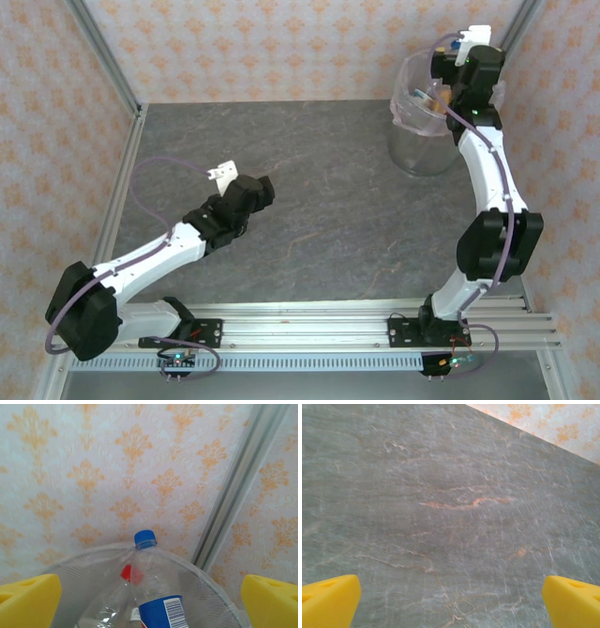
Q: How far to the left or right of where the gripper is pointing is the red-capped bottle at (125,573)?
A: 1.5 in to the left
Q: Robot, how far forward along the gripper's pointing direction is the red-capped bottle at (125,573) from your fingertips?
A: ~5.5 in
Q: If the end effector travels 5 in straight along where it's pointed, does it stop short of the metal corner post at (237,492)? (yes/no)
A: yes
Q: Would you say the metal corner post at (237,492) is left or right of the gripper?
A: right
